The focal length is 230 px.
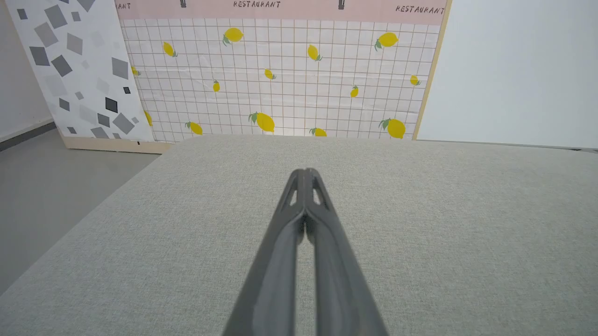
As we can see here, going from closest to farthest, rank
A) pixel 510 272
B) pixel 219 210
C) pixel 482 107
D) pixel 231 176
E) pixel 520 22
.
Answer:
pixel 510 272 < pixel 219 210 < pixel 231 176 < pixel 520 22 < pixel 482 107

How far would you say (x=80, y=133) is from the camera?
3.867ft

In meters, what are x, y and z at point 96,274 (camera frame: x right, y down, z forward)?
(-0.219, 0.124, 0.237)

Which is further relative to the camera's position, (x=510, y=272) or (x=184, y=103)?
(x=184, y=103)

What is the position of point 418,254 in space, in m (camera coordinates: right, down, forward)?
(0.132, 0.104, 0.249)

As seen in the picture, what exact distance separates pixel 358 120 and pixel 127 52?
3.378 ft

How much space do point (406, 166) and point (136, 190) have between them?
457mm

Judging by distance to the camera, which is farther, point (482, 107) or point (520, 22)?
point (482, 107)

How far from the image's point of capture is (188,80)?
991 millimetres

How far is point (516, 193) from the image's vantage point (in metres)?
0.34

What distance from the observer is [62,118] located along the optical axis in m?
1.14

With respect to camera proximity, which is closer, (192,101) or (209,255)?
(209,255)

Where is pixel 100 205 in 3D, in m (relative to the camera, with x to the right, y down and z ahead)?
(-0.302, 0.070, 0.340)

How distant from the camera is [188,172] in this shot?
40.5cm

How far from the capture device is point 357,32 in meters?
0.85

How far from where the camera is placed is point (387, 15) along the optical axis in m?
0.82

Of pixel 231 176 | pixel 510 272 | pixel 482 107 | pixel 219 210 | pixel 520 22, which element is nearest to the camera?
pixel 510 272

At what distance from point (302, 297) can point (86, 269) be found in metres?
0.24

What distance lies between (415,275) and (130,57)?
4.076ft

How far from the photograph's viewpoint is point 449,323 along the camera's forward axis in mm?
195

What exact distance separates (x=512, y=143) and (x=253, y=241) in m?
1.48

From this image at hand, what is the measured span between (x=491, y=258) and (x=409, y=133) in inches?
34.13

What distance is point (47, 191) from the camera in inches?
37.34
